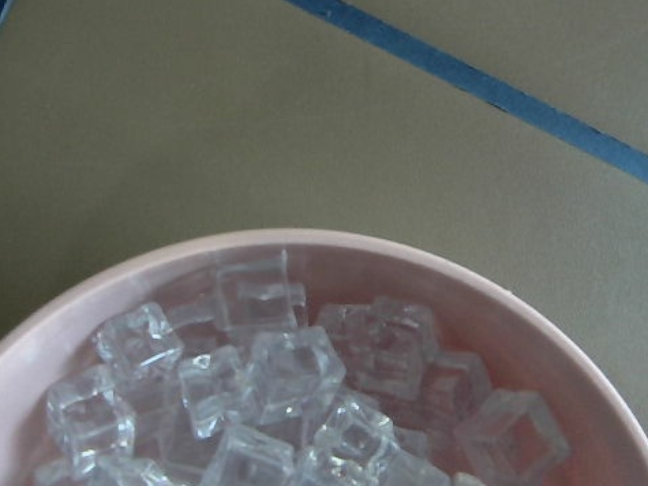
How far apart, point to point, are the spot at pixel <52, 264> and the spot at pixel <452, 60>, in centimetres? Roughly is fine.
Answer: approximately 18 centimetres
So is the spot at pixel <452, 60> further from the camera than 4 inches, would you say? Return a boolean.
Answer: true
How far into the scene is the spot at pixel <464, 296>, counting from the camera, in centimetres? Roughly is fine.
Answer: approximately 17 centimetres
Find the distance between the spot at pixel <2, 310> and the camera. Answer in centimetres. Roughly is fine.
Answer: approximately 25 centimetres
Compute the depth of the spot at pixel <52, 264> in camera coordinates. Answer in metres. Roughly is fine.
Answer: approximately 0.25 metres
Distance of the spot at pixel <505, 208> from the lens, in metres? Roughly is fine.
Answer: approximately 0.25 metres
